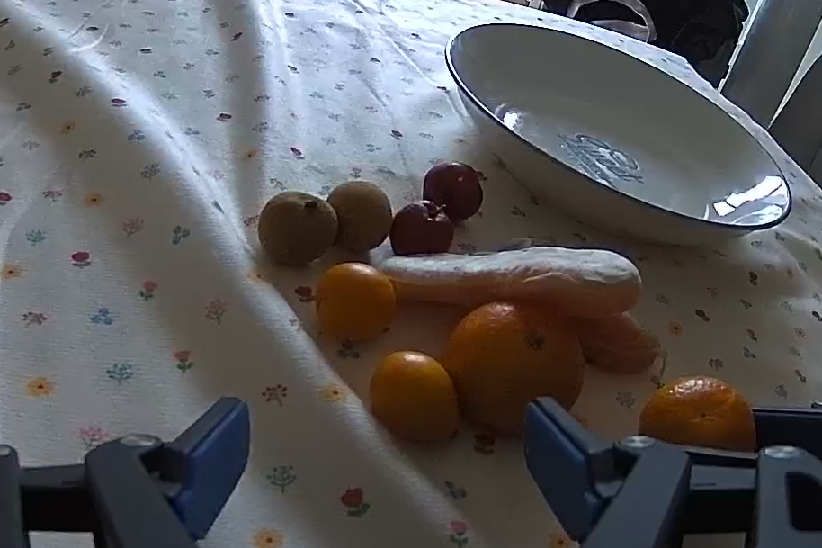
Query: Ignore everything else; how wide is the small orange at column 410, row 388?
Result: 2.5cm
Query: what is distance of the white plate to the camera
Result: 38.6cm
Query: Can you tell how far the small orange at column 410, row 388 is from the camera?
Result: 18.6cm
